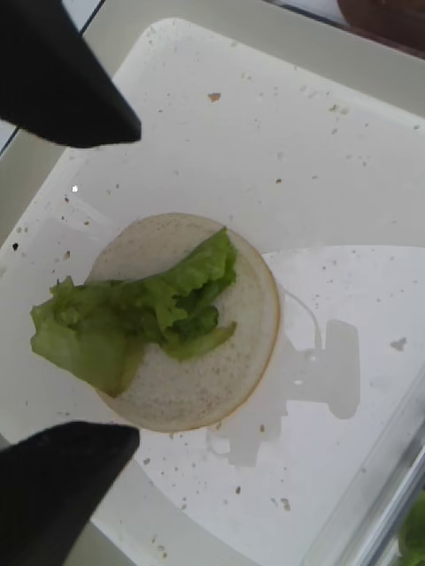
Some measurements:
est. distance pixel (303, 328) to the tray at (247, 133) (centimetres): 10.0
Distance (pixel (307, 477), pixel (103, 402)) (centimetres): 9.9
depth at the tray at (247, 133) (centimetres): 21.5
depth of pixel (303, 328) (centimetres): 19.0
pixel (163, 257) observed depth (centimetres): 19.9
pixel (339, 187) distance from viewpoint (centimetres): 19.9
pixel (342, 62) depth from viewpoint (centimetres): 20.0
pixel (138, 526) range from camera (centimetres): 19.2
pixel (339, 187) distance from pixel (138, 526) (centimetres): 17.6
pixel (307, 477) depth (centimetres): 17.9
